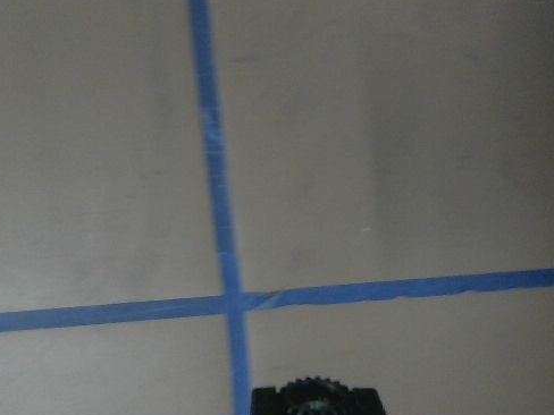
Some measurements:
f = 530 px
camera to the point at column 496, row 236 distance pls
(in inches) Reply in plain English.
Maybe 10.8 inches.
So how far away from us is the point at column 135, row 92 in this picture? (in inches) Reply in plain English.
Looks like 10.1 inches.
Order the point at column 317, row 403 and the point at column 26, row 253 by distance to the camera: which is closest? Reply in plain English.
The point at column 317, row 403 is closer.
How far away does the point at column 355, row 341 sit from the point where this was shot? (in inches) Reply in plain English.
Around 10.9 inches.
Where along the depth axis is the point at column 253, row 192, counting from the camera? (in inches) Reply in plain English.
Somewhere near 10.4 inches.
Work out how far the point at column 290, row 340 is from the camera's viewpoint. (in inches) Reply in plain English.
That's 10.8 inches.
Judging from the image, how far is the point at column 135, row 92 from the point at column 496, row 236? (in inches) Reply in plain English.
It comes to 7.7 inches.
